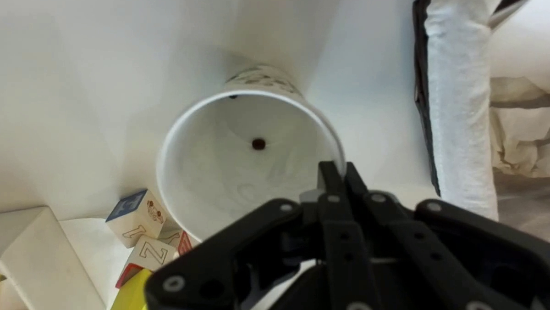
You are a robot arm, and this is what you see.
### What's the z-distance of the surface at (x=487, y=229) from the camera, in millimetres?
Approximately 108 millimeters

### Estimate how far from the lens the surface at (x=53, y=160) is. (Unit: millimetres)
Approximately 272 millimeters

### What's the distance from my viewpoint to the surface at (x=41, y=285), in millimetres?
Approximately 268 millimeters

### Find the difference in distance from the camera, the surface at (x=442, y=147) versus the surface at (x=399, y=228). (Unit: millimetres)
Approximately 102 millimeters

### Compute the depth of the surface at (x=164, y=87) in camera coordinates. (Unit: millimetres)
Approximately 249 millimeters

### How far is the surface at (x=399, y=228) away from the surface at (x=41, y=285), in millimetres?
Approximately 289 millimeters

